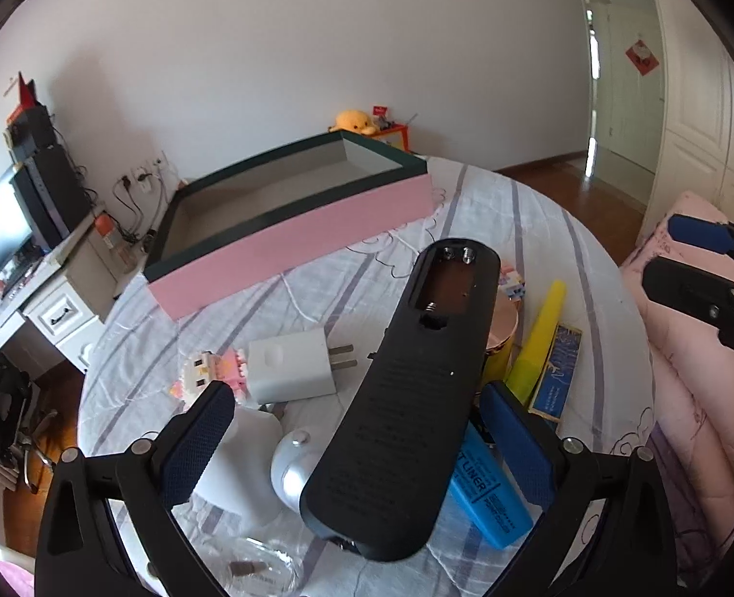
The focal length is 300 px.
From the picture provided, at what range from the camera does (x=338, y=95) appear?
116.3cm

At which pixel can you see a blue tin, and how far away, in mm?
(557,371), 145 mm

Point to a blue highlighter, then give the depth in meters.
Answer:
(487, 487), 0.108 meters

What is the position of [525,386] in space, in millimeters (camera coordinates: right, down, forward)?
(86, 48, 140)

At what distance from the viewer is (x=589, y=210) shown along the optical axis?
158.1cm

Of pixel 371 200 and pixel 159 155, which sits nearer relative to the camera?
pixel 371 200

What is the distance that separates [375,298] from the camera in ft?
0.76

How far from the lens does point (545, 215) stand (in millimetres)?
276

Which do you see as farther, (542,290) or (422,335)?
(542,290)

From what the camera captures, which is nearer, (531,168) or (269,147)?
(269,147)

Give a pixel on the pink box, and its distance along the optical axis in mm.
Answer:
[289,250], 255 mm

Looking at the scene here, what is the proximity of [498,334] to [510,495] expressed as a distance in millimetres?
79

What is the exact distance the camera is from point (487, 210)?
0.30 metres

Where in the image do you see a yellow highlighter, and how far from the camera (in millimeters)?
(540, 342), 154 millimeters

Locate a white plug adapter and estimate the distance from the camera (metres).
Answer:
[289,366], 0.170 metres

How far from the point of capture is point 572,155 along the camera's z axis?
2.19 m

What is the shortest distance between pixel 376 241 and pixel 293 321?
0.373 feet

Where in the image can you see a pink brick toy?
(207, 371)

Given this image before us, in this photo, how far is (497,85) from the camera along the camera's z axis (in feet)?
4.75

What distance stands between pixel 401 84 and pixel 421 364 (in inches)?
63.16

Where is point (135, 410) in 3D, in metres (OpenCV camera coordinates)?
(-0.185, 0.091, 0.173)

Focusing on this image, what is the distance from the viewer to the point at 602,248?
22.8 centimetres

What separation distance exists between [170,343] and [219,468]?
16.9 centimetres
